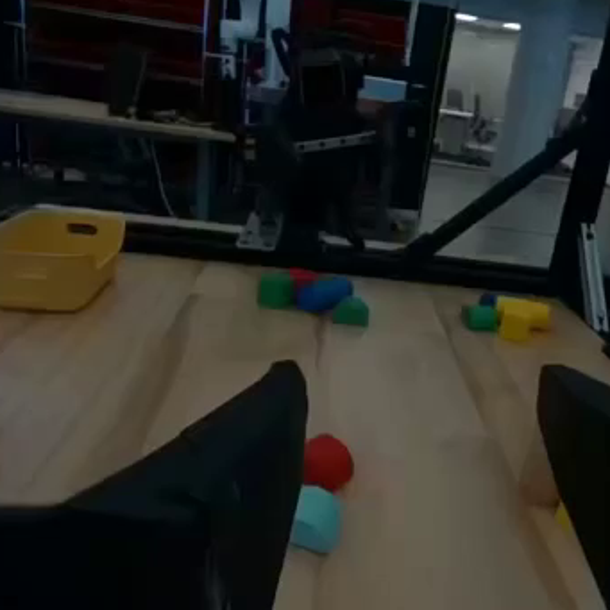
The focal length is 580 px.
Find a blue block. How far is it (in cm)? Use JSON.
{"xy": [317, 505], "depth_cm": 32.3}
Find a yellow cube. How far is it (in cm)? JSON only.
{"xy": [516, 321], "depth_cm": 64.7}
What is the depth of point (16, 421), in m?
0.381
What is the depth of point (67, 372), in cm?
44.6
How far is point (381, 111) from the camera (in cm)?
57.3
